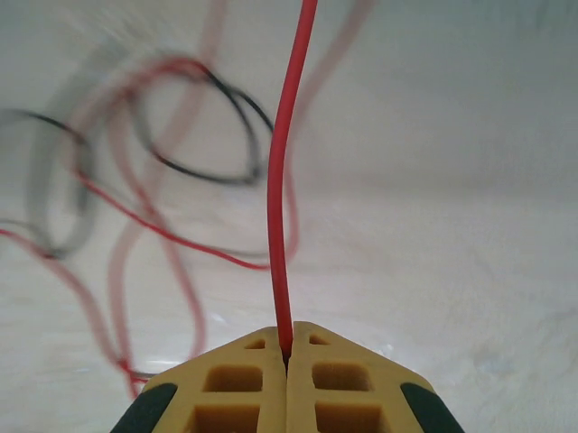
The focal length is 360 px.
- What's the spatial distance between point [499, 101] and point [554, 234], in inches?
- 3.6 inches.
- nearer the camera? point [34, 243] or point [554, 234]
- Point [554, 234].
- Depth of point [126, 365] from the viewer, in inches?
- 10.0 inches.
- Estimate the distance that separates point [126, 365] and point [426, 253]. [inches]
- 8.8 inches.
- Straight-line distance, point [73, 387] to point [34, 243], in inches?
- 4.4 inches.
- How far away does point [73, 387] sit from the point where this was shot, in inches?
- 10.2 inches.
